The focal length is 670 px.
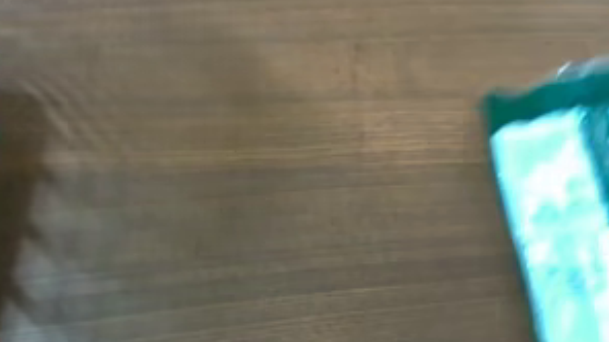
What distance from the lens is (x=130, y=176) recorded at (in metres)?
0.399

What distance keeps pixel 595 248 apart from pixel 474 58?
17.6 cm

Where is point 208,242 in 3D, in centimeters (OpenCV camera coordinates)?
(-5.1, 4.0, 37.5)

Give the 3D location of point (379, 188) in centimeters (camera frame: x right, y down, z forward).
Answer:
(4.5, 1.1, 39.6)

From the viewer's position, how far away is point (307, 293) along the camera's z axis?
0.356m

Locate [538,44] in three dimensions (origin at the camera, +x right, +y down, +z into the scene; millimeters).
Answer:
(166, -90, 468)

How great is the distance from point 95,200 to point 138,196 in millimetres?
23

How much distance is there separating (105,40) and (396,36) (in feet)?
0.621

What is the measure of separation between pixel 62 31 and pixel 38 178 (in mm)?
114

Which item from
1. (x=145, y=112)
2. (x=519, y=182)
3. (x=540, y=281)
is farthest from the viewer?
(x=145, y=112)

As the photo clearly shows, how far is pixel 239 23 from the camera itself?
47.2cm

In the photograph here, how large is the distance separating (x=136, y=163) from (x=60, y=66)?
91 millimetres

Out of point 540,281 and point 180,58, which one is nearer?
point 540,281

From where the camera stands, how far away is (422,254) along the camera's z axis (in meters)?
0.370

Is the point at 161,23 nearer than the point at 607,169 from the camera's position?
No

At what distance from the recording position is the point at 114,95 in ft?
1.424

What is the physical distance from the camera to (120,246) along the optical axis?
1.223 feet

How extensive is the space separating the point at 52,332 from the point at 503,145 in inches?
10.28

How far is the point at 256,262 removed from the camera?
36.7 cm

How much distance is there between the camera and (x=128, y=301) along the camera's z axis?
13.94 inches

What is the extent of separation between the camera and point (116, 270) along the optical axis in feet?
1.196

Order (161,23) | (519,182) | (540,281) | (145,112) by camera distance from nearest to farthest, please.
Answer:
(540,281) < (519,182) < (145,112) < (161,23)

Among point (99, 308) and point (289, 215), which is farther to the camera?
point (289, 215)
